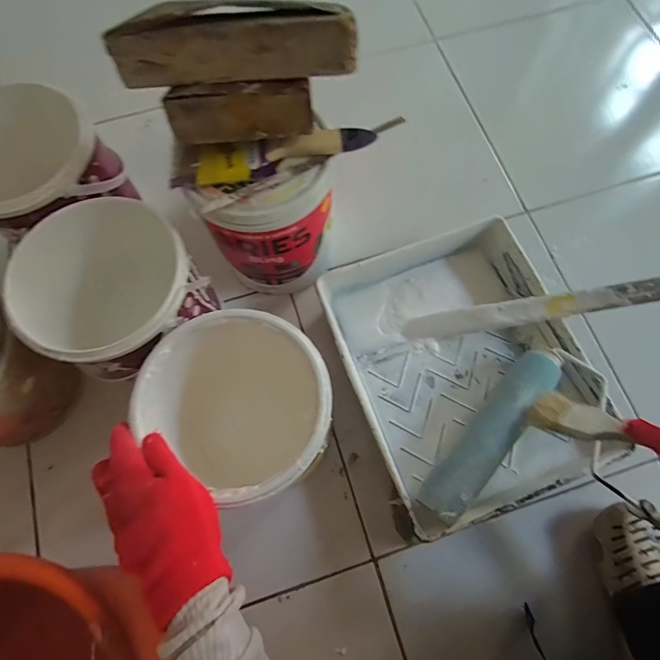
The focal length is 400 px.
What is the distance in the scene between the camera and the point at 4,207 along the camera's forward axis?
46.4 cm

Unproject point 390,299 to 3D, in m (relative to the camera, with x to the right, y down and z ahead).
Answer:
(0.088, -0.044, 0.588)

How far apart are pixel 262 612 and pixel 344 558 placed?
113mm

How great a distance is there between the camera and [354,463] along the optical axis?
0.53 m

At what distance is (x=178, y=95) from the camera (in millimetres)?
383

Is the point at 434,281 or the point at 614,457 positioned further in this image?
the point at 434,281

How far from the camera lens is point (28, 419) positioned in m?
0.53

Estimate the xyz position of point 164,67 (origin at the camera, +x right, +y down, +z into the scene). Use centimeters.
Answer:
(-15.2, -24.1, 39.0)

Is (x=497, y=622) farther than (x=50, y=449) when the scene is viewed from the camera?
No

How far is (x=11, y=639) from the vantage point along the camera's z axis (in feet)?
1.31

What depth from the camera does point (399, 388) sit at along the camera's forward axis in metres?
0.53

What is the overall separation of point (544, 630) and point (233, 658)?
0.38 m

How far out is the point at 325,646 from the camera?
0.46 metres

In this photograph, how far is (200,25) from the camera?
366mm

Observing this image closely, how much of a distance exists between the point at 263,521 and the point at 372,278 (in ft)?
1.17

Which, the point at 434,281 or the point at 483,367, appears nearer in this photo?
the point at 483,367

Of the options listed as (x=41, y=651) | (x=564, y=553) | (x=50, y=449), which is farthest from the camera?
(x=50, y=449)

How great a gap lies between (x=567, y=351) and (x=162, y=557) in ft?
1.65

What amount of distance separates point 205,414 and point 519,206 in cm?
57.8

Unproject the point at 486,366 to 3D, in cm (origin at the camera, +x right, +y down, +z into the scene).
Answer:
(21.3, 5.0, 53.8)

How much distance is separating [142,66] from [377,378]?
1.360 feet

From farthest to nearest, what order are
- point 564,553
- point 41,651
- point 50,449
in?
1. point 50,449
2. point 564,553
3. point 41,651

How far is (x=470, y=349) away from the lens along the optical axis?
21.70 inches
